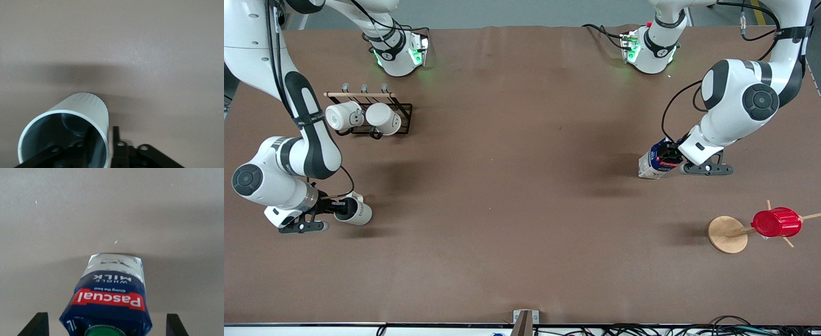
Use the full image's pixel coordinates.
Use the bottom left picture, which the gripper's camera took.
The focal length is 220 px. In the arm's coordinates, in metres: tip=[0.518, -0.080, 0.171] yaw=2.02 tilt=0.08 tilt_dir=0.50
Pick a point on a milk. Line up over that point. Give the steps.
Milk: pixel (108, 326)
Spot straight below the gripper: (107, 328)
Offset right in the picture ~ 0.002 m
Offset up in the picture ~ 0.007 m
Picture right, in the arm's axes = (cos(yaw), sin(yaw)) = (cos(2.02), sin(2.02)) = (-0.434, 0.901)
Picture up, in the arm's axes = (-sin(yaw), cos(yaw)) = (-0.901, -0.434)
Move = offset right * picture right + offset up * picture up = 0.002 * (-0.434, 0.901) + 0.007 * (-0.901, -0.434) = (-0.007, -0.001) m
Goal = tip + move = (0.518, -0.080) + (-0.007, -0.001) = (0.511, -0.081) m
Length of the move = sqrt((-0.007)**2 + (-0.001)**2) = 0.007 m
Already lined up (within 0.02 m)? 0.007 < 0.02, so yes
